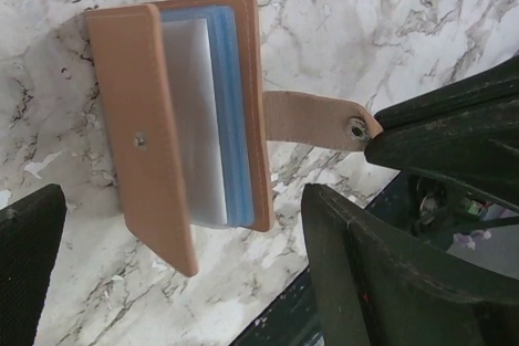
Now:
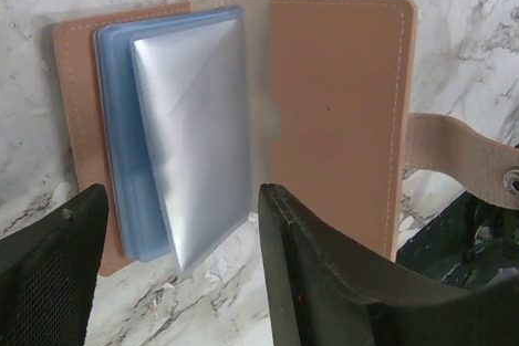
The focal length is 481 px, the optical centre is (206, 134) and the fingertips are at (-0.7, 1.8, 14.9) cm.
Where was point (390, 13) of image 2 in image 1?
[237, 5]
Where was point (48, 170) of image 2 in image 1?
out of view
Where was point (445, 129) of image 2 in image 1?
[293, 99]
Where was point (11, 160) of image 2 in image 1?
out of view
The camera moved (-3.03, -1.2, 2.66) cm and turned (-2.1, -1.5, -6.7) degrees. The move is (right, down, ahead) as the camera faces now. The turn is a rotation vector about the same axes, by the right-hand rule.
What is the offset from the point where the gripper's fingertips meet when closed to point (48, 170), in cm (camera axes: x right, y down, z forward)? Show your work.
Match in image 1: out of view, so can't triangulate
Depth ≈ 18.1 cm
Right of the camera = (x - centre x) × depth / focal length = (48 - 206) × 18.1 / 481 = -5.9 cm
Down from the camera = (y - centre y) × depth / focal length = (170 - 134) × 18.1 / 481 = 1.4 cm
Offset = (right, down, depth) - fingertips = (-5.9, 1.4, 18.1) - (-0.7, 1.8, 14.9) = (-5.2, -0.4, 3.2) cm
Between the fingers? no
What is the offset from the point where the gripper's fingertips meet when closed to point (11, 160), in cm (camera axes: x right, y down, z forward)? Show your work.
Match in image 1: out of view, so can't triangulate
Depth ≈ 17.2 cm
Right of the camera = (x - centre x) × depth / focal length = (11 - 206) × 17.2 / 481 = -7.0 cm
Down from the camera = (y - centre y) × depth / focal length = (160 - 134) × 17.2 / 481 = 0.9 cm
Offset = (right, down, depth) - fingertips = (-7.0, 0.9, 17.2) - (-0.7, 1.8, 14.9) = (-6.3, -0.9, 2.3) cm
Between the fingers? no
